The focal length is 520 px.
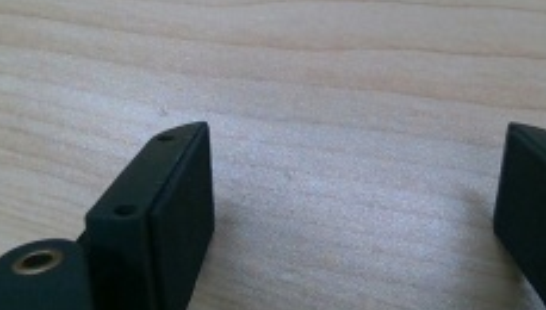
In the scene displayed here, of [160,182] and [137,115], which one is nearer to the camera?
[160,182]

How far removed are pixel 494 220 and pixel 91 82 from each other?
99mm

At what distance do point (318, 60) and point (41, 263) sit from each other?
0.269ft

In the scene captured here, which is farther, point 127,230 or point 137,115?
point 137,115

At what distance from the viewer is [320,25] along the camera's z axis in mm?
133

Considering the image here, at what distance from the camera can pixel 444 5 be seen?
13.5cm

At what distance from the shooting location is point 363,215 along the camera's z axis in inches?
4.31

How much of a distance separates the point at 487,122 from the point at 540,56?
26 mm

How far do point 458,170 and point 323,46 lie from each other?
4.6 centimetres

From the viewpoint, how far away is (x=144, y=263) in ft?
0.224

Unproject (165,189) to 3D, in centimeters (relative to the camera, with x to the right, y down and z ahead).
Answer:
(-1.5, 0.5, 7.5)

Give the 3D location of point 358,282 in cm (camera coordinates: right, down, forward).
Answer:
(1.7, 2.6, 10.3)

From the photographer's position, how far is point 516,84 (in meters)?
0.123

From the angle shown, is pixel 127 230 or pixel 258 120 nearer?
pixel 127 230

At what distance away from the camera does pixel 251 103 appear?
0.124m

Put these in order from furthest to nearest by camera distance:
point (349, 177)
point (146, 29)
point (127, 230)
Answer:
point (146, 29), point (349, 177), point (127, 230)

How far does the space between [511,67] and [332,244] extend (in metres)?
0.065

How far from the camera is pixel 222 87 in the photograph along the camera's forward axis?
126 millimetres

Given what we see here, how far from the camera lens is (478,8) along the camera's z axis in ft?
0.439

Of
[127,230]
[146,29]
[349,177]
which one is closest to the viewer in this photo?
[127,230]

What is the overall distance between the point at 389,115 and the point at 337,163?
18 millimetres

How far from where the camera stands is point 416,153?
0.115 meters

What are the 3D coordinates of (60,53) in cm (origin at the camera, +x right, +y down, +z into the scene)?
(-5.3, -2.6, 13.3)
